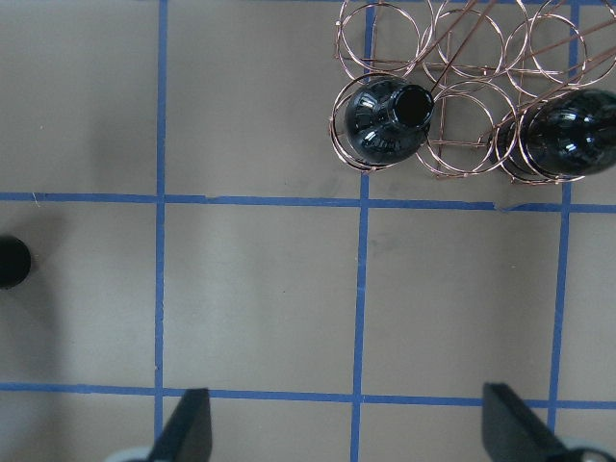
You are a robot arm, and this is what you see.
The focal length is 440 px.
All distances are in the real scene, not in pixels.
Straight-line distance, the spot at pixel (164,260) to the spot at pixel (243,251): 97 millimeters.
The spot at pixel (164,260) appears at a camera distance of 538 millimeters.
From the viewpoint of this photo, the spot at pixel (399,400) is 541 millimeters away.
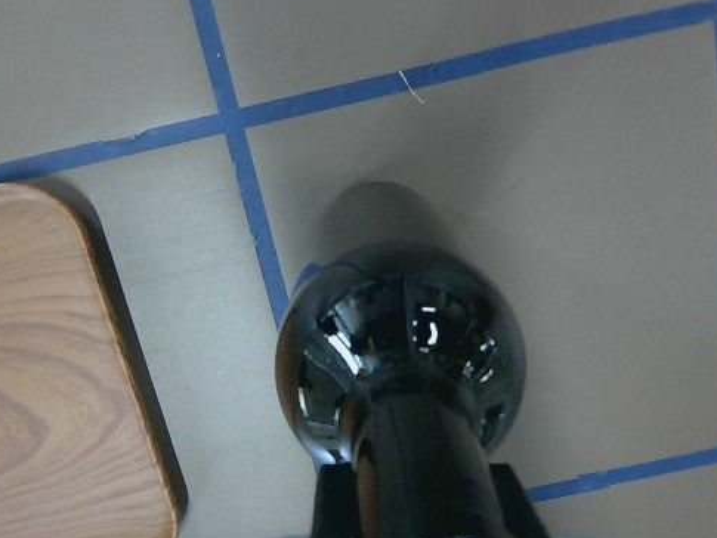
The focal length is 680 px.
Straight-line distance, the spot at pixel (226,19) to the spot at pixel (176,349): 168 millimeters.
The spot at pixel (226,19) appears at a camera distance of 319 millimeters.
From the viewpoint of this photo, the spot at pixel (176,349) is 361 millimeters away.
